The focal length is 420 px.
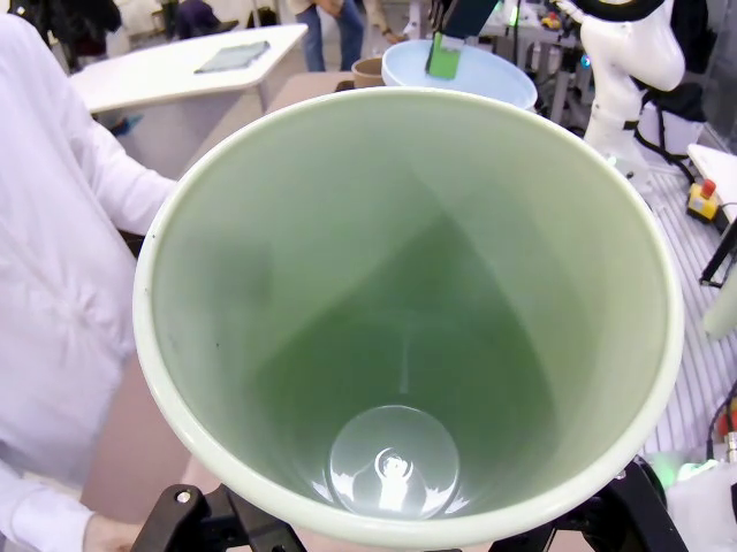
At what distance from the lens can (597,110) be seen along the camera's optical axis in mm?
788

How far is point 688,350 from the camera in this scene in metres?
0.600

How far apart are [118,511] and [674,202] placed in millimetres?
1259

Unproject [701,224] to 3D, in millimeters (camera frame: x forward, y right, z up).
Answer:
(811, 841, 146)

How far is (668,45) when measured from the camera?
0.558 metres

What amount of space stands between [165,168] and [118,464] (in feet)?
7.867

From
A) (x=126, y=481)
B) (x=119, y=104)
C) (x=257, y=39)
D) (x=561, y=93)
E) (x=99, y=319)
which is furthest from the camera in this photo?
(x=561, y=93)

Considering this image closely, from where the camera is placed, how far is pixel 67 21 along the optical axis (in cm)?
184.4

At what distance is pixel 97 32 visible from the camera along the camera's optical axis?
1978 millimetres

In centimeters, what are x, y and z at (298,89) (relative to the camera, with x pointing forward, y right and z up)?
(94.3, -17.1, 47.5)

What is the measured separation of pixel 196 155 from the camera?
2444 millimetres

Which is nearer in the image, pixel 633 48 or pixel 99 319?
pixel 99 319

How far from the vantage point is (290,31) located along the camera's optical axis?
138.9cm

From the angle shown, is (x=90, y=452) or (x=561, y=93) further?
(x=561, y=93)

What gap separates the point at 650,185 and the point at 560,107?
1.646 meters

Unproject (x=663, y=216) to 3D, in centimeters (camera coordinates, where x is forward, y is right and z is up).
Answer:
(83.0, 71.5, 16.0)

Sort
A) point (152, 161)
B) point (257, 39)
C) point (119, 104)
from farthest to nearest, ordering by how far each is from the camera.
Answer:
point (152, 161) > point (257, 39) > point (119, 104)

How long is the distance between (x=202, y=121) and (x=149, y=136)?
42.0 cm

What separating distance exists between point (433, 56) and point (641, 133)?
224.6 cm

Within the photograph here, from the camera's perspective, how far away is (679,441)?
19.52 inches

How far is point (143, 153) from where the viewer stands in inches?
98.30

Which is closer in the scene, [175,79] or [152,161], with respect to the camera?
[175,79]

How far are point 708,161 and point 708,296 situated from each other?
1.618 ft
